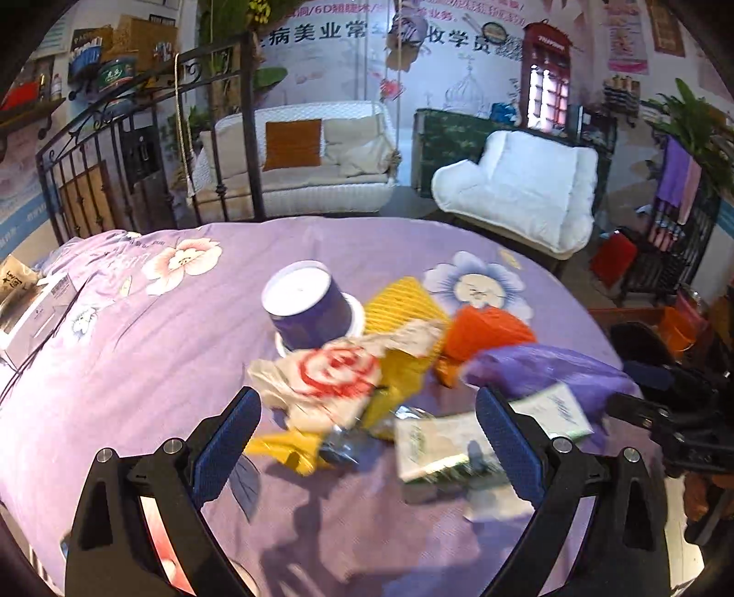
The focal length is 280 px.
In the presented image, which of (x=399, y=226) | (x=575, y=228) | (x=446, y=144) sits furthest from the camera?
(x=446, y=144)

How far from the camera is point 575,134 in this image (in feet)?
5.408

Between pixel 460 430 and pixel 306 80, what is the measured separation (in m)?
2.605

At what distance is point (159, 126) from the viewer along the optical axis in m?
1.391

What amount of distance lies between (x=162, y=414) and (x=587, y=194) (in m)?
1.890

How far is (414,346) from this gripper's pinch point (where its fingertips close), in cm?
5.2

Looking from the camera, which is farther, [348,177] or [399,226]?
[348,177]

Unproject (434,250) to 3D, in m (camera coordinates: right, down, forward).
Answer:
(0.088, -0.078, 0.368)

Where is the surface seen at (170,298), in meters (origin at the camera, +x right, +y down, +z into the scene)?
(-0.255, -0.013, 0.298)

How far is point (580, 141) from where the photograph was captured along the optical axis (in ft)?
5.387

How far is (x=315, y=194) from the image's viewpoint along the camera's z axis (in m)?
1.202

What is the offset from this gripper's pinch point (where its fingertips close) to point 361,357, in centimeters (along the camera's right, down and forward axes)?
(-0.4, -0.7, 2.7)

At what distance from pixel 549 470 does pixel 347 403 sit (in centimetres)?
10.5

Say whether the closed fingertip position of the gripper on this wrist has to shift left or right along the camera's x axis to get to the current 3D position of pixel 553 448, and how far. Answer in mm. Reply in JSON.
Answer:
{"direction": "right", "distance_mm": 54}

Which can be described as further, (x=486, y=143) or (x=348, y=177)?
(x=486, y=143)

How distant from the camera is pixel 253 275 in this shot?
33.3 centimetres

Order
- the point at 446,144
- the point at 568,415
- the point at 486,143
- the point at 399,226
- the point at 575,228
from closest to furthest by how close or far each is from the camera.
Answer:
the point at 568,415 < the point at 399,226 < the point at 575,228 < the point at 486,143 < the point at 446,144

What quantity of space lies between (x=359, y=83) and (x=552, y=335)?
244.3 cm

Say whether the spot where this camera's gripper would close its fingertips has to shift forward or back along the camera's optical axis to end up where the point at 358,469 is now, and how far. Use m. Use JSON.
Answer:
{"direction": "forward", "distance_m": 0.035}

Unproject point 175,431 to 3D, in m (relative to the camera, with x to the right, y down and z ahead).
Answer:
(-0.157, 0.100, 0.172)

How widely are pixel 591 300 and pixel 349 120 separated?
1.687 metres

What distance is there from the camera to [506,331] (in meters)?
0.206

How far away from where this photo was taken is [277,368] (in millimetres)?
162

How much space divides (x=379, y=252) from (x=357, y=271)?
0.047 metres

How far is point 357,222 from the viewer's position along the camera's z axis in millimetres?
414

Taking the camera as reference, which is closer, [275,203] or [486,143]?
[275,203]

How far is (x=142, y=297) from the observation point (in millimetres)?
302
